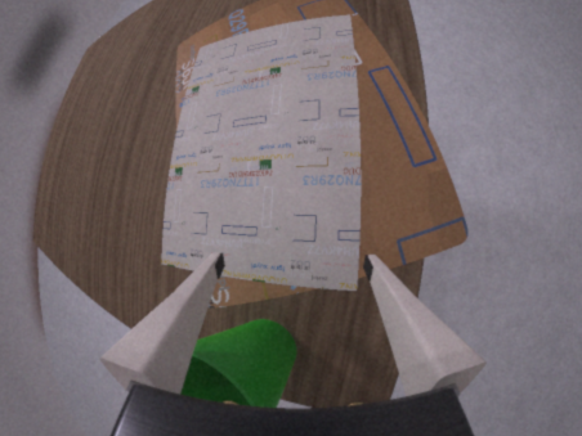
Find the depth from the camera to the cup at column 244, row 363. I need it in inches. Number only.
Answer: 4.5
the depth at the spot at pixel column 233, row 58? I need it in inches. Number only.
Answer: 9.6
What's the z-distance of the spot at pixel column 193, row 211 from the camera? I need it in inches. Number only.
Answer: 9.3
